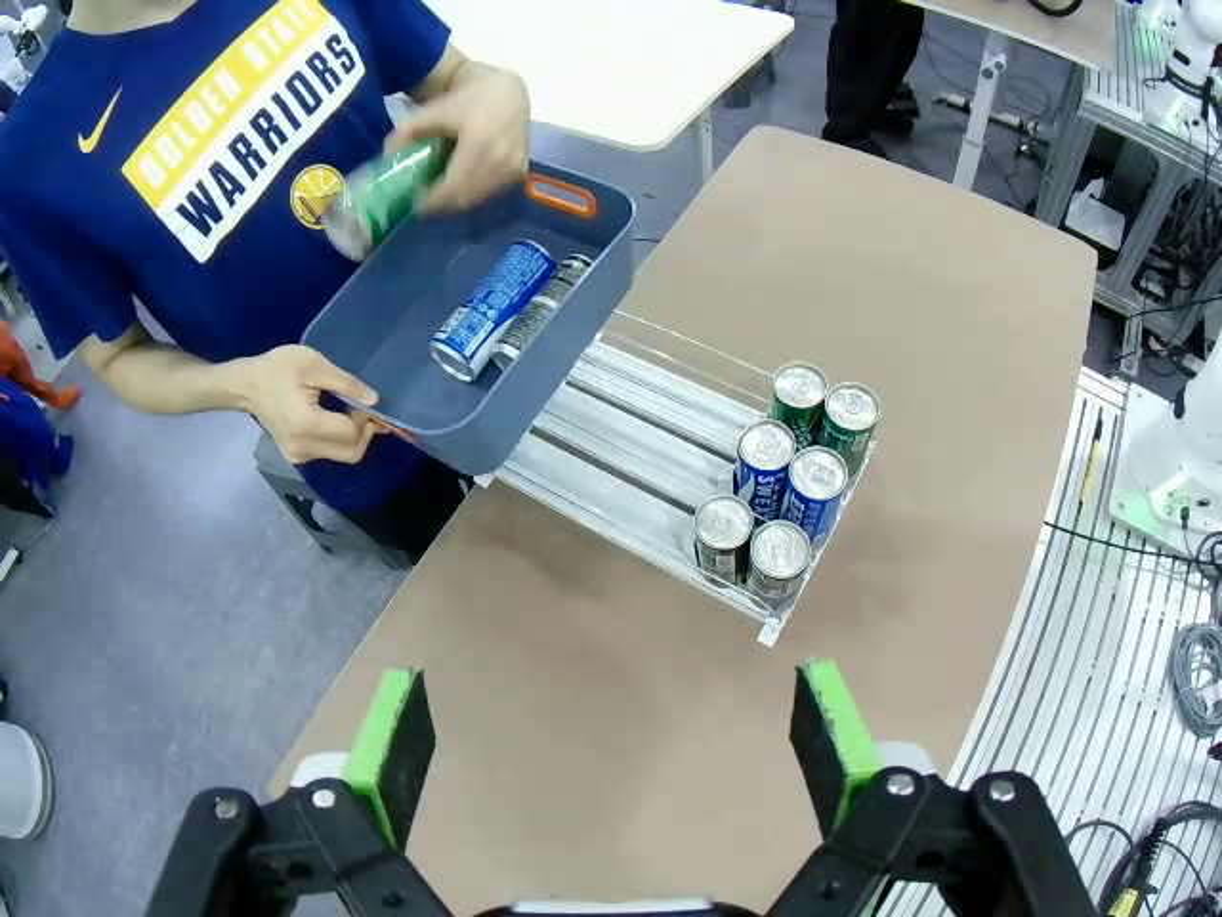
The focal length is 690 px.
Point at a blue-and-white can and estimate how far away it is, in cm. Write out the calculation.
Position in the image: (816, 469)
Edges: (787, 486), (841, 502)
Size in pixels = √((841 − 787)² + (502 − 486)²) = 56 px
Real size ≈ 4.9 cm
Depth = focal length × real size ÷ size in pixels = 690 × 4.9 ÷ 56 = 60.4 cm
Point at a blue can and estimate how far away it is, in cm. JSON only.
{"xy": [464, 342], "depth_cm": 58.0}
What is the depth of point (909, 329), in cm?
80.0
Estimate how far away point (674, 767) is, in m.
0.612
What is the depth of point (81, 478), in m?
2.064
